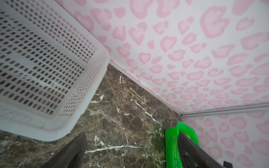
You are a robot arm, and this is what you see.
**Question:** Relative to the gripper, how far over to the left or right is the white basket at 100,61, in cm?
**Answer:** 10.0 cm left

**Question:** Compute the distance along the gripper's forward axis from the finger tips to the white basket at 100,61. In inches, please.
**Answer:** 10.3 in

